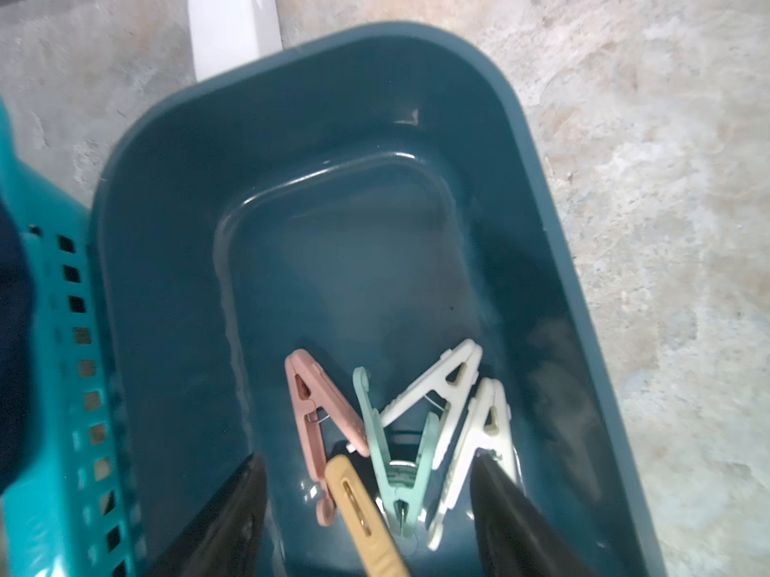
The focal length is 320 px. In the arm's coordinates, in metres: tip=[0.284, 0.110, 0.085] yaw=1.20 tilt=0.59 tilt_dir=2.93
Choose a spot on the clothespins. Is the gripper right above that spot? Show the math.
Clothespins: at (376, 434)
Where the gripper would land: (391, 417)
Error right in the picture ≈ -0.008 m
Error up in the picture ≈ -0.007 m
Picture right, in the arm's axes = (cos(yaw), sin(yaw)) = (cos(1.20), sin(1.20)) = (0.362, 0.932)
Picture up, in the arm's axes = (-sin(yaw), cos(yaw)) = (-0.932, 0.362)
Move = error right * picture right + error up * picture up = -0.008 * (0.362, 0.932) + (-0.007) * (-0.932, 0.362) = (0.004, -0.010) m
Goal = tip + move = (0.284, 0.110) + (0.004, -0.010) = (0.288, 0.100) m
Length of the move = sqrt(0.004^2 + (-0.010)^2) = 0.011 m
Lined up (within 0.02 m)? 0.011 < 0.02, so yes
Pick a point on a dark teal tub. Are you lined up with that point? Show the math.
Dark teal tub: at (174, 200)
Where the gripper would land: (391, 417)
Error right in the picture ≈ -0.102 m
Error up in the picture ≈ 0.096 m
Picture right, in the arm's axes = (cos(yaw), sin(yaw)) = (cos(1.20), sin(1.20)) = (0.362, 0.932)
Picture up, in the arm's axes = (-sin(yaw), cos(yaw)) = (-0.932, 0.362)
Move = error right * picture right + error up * picture up = -0.102 * (0.362, 0.932) + 0.096 * (-0.932, 0.362) = (-0.126, -0.060) m
Goal = tip + move = (0.284, 0.110) + (-0.126, -0.060) = (0.158, 0.050) m
Length of the move = sqrt((-0.126)^2 + (-0.060)^2) = 0.140 m
Lined up (within 0.02 m)? 0.140 >= 0.02, so no
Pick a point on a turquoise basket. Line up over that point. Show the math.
Turquoise basket: at (58, 399)
Where the gripper would land: (391, 417)
Error right in the picture ≈ -0.088 m
Error up in the picture ≈ 0.020 m
Picture right, in the arm's axes = (cos(yaw), sin(yaw)) = (cos(1.20), sin(1.20)) = (0.362, 0.932)
Picture up, in the arm's axes = (-sin(yaw), cos(yaw)) = (-0.932, 0.362)
Move = error right * picture right + error up * picture up = -0.088 * (0.362, 0.932) + 0.020 * (-0.932, 0.362) = (-0.050, -0.075) m
Goal = tip + move = (0.284, 0.110) + (-0.050, -0.075) = (0.234, 0.035) m
Length of the move = sqrt((-0.050)^2 + (-0.075)^2) = 0.090 m
Already lined up (within 0.02 m)? 0.090 >= 0.02, so no
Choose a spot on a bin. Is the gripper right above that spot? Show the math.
Bin: at (333, 124)
Where the gripper would land: (391, 417)
Error right in the picture ≈ -0.028 m
Error up in the picture ≈ 0.133 m
Picture right, in the arm's axes = (cos(yaw), sin(yaw)) = (cos(1.20), sin(1.20)) = (0.362, 0.932)
Picture up, in the arm's axes = (-sin(yaw), cos(yaw)) = (-0.932, 0.362)
Move = error right * picture right + error up * picture up = -0.028 * (0.362, 0.932) + 0.133 * (-0.932, 0.362) = (-0.134, 0.022) m
Goal = tip + move = (0.284, 0.110) + (-0.134, 0.022) = (0.150, 0.132) m
Length of the move = sqrt((-0.134)^2 + 0.022^2) = 0.136 m
Lined up (within 0.02 m)? 0.136 >= 0.02, so no
